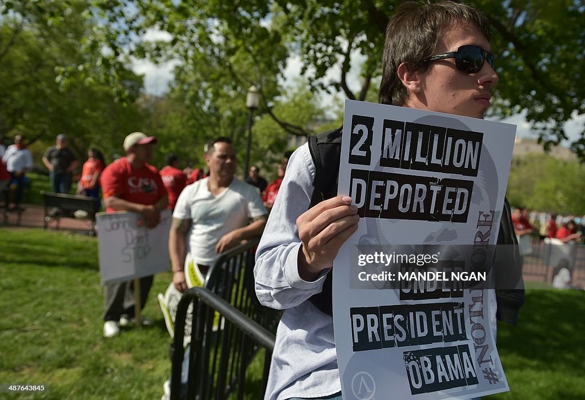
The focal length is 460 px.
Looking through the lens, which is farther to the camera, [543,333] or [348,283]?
[543,333]

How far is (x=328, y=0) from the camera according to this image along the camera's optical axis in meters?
5.80

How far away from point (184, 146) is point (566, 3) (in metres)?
27.7

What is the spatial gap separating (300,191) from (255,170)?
1132 cm

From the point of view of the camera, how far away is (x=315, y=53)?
7.18 meters

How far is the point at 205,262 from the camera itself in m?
3.97

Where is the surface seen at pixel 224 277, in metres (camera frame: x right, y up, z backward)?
(-0.48, -0.55, -3.26)

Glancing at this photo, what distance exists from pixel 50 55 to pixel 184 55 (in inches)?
913

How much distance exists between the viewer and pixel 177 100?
105 feet

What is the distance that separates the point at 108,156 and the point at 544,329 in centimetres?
3268

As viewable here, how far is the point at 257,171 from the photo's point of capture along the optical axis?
12.5 meters

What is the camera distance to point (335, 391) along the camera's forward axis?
3.79ft

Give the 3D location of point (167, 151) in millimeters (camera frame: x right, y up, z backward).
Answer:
(-8662, 3390, -31812)

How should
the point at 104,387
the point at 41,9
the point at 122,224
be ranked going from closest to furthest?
1. the point at 104,387
2. the point at 122,224
3. the point at 41,9

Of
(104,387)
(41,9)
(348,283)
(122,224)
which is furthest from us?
(41,9)

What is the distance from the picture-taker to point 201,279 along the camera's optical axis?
12.5ft

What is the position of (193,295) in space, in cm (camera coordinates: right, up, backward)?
(-52, -50, -239)

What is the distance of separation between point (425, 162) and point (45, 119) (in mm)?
34020

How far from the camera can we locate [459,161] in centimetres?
113

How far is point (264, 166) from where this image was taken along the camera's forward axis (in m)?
26.8

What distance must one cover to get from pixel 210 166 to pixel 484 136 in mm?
3187

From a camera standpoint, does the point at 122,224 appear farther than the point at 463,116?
Yes

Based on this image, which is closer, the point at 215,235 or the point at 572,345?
the point at 215,235
